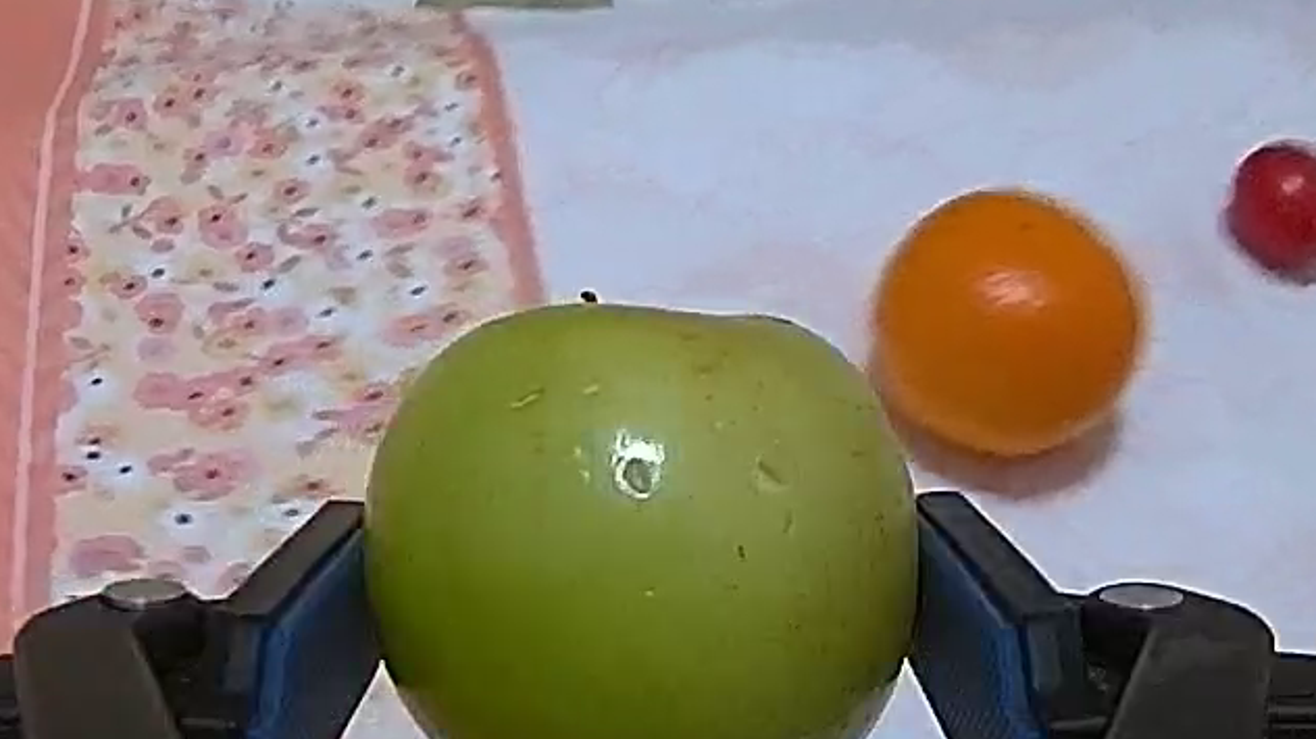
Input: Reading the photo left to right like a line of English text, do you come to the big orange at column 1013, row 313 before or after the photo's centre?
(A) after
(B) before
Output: (A)
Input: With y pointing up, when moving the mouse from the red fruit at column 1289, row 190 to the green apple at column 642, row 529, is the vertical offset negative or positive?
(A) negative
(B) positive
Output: (A)
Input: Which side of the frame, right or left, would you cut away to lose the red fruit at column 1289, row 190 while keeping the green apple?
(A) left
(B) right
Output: (B)
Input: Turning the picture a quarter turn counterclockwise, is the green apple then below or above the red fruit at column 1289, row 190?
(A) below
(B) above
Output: (A)
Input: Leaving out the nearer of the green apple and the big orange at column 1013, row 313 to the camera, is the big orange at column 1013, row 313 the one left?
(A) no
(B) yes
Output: (B)
